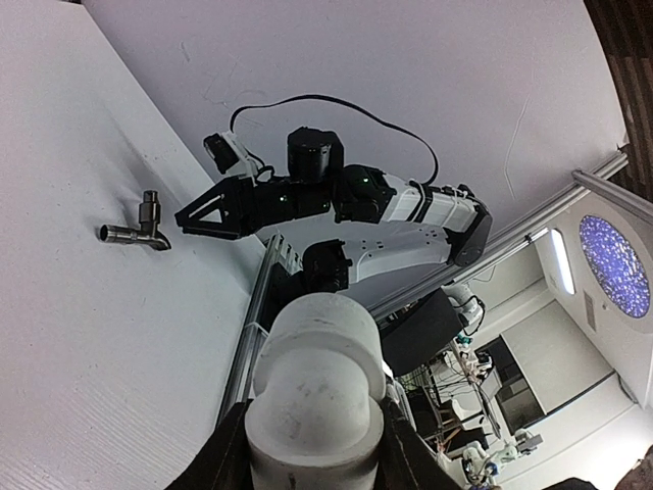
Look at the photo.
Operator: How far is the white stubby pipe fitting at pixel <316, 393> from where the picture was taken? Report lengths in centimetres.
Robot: 7.0 cm
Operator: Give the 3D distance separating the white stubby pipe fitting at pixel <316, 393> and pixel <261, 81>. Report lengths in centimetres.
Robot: 67.9 cm
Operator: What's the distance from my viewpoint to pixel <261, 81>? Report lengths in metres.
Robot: 0.642 m
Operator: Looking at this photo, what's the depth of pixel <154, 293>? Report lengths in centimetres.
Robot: 38.7 cm
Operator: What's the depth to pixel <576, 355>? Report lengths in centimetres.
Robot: 382.5 cm
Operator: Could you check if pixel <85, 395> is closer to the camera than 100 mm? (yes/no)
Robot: No
